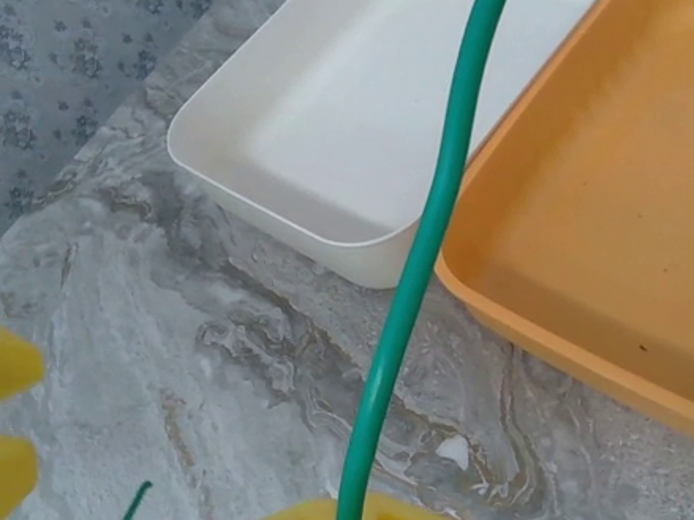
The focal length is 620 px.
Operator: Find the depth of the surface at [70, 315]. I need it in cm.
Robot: around 54 cm
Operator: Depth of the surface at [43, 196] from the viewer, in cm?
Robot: around 65 cm
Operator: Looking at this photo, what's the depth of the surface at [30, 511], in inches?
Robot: around 17 in
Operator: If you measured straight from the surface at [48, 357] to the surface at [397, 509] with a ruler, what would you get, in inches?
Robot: around 20 in
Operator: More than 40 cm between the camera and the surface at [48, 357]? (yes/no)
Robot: yes
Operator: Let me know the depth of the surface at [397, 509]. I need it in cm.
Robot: around 8 cm
